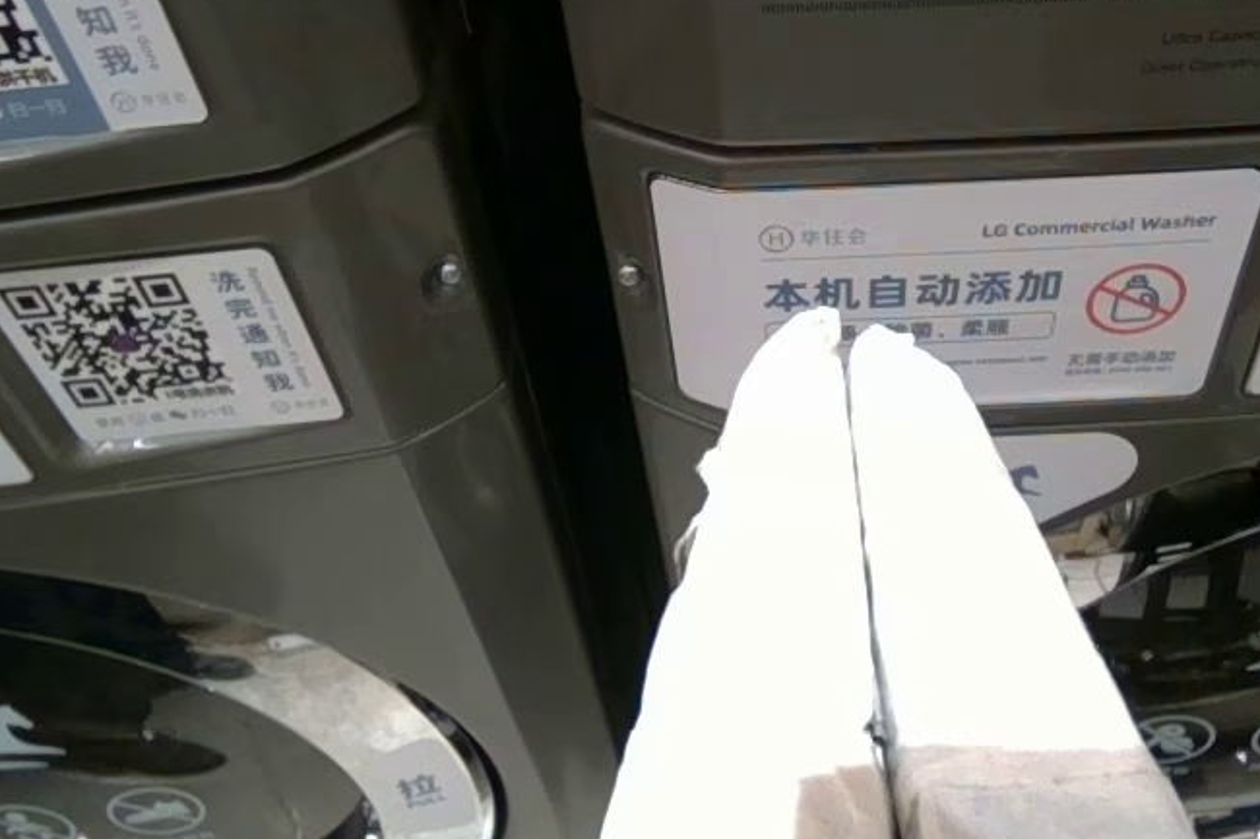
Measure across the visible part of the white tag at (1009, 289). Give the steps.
Actual span ≈ 18.8 cm
Opposite edges: (667, 296), (1233, 285)
Span in pixels = √((1233 − 667)² + (296 − 285)²) = 566 px
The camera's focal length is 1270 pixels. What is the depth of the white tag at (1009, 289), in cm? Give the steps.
Depth = focal length × actual span ÷ span in pixels = 1270 × 18.8 ÷ 566 = 42.2 cm
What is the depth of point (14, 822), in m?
0.717
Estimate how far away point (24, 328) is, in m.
0.417
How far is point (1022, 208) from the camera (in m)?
0.391
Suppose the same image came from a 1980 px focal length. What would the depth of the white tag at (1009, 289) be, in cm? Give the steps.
Depth = focal length × actual span ÷ span in pixels = 1980 × 18.8 ÷ 566 = 65.8 cm
